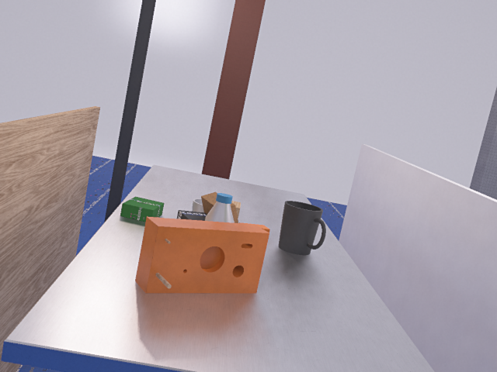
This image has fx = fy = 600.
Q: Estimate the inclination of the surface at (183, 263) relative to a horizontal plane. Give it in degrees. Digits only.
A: 90
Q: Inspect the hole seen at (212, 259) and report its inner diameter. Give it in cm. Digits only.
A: 4.8
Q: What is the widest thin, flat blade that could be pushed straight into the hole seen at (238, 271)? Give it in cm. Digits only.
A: 2.3
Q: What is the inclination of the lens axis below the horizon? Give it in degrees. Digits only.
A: 9
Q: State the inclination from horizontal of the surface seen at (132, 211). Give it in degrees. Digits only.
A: 90
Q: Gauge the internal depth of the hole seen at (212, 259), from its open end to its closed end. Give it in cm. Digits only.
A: 1.6
